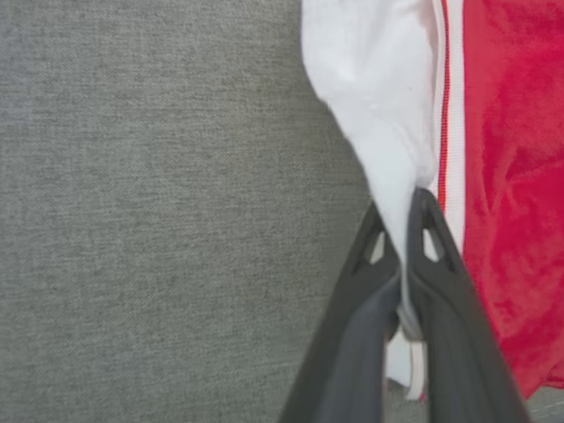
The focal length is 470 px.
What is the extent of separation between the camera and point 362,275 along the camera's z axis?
0.081 meters

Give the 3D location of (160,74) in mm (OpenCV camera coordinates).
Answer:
(-41, -47, 165)

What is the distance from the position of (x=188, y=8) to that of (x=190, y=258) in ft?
0.286

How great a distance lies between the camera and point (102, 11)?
164mm

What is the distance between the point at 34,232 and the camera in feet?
0.528

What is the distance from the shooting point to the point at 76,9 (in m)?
0.164

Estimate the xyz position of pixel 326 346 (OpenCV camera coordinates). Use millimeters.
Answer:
(7, 19, 69)

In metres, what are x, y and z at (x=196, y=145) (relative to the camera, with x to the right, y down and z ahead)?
(-0.028, -0.023, 0.166)

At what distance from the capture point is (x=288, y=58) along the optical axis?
170 millimetres

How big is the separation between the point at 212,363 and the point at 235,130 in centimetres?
8.0

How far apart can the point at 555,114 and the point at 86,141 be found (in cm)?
17.9

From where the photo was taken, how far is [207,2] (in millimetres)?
168

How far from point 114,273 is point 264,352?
0.183ft

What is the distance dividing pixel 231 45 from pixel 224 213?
0.196ft

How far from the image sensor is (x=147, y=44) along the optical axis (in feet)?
0.543

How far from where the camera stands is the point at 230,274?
0.549 feet

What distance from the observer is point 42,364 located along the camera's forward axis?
0.163 m

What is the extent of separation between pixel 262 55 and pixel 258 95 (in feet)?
0.050
